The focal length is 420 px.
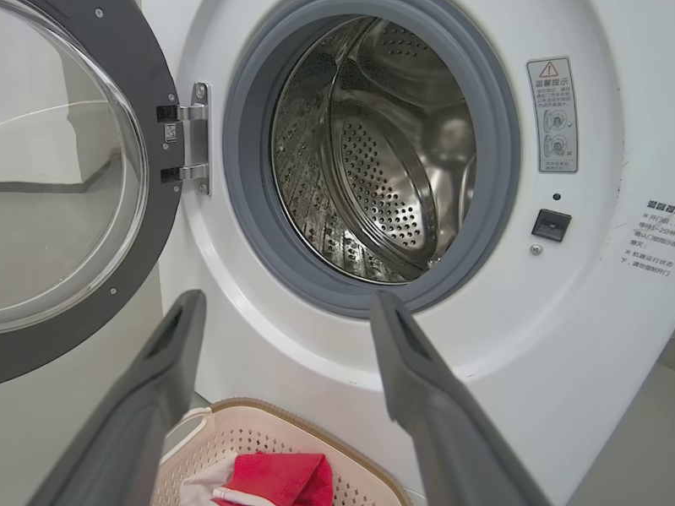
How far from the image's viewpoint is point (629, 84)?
0.949 ft

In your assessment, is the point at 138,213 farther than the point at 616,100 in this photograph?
Yes

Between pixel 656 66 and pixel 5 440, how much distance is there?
890 mm

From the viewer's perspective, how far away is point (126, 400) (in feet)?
0.231

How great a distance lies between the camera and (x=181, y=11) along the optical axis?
18.51 inches

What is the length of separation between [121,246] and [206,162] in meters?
0.158

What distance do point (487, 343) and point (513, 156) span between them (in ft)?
0.553

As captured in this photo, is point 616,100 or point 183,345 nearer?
point 183,345

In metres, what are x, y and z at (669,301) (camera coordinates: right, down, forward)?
(0.225, 0.034, 0.311)

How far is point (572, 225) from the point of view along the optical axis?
345mm

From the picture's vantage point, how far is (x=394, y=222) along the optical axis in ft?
2.743

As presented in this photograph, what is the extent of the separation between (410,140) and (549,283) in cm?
46.7

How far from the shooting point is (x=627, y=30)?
28.2cm

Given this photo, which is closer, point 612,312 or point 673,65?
point 673,65

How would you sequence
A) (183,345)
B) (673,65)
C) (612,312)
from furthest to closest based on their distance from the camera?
(612,312) > (673,65) > (183,345)

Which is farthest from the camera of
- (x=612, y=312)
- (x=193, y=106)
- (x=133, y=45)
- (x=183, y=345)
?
(x=193, y=106)

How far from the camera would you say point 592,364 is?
0.348m

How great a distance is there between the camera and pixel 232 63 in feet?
1.555

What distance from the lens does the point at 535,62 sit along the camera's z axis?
32.7cm

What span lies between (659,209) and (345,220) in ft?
1.918

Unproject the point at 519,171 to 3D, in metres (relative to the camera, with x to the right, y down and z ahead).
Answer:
(0.142, -0.064, 0.357)

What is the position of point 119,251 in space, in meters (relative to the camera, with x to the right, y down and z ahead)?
(-0.266, -0.002, 0.471)

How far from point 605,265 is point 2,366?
564 millimetres
